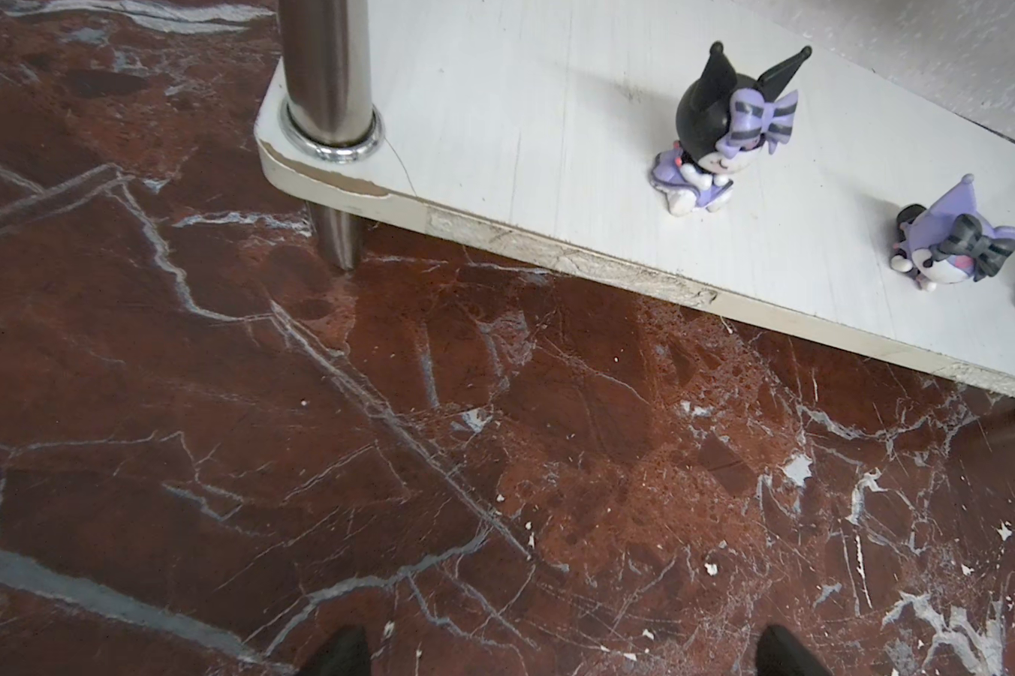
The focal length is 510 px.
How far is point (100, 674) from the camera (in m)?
0.147
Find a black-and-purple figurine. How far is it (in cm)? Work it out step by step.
Location: (950, 247)
Opposite edges: (940, 196), (984, 277)
Span in pixels = sqrt((984 - 940)**2 + (277 - 196)**2) = 92 px
True span ~ 4.0 cm
Depth = focal length * true span / span in pixels = 510 * 4.0 / 92 = 22.2 cm
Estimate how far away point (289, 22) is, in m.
0.129
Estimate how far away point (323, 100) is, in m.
0.147
